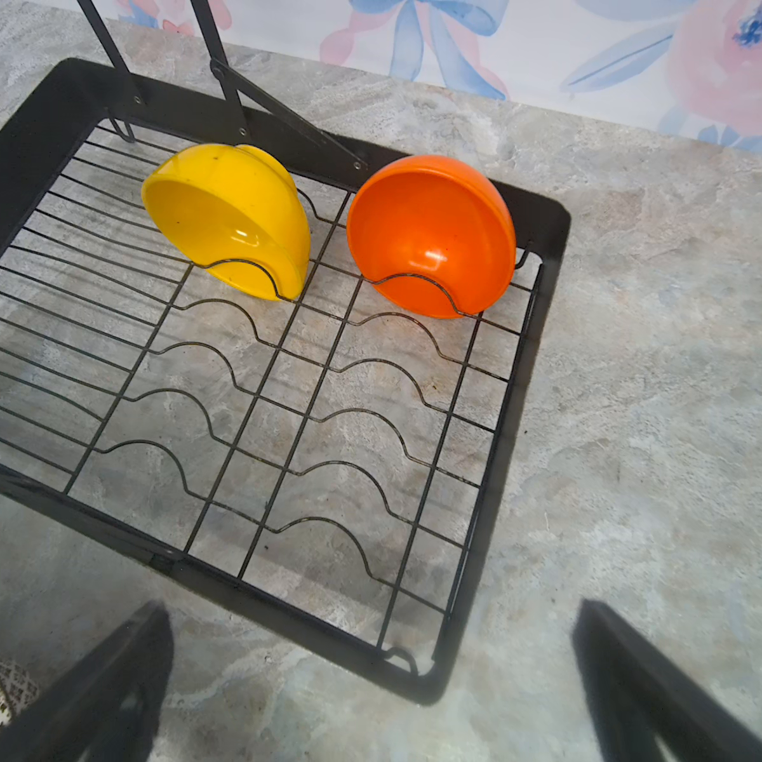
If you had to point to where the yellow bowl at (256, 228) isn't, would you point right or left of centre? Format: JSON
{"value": "right"}
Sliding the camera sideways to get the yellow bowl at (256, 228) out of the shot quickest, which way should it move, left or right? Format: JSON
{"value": "right"}
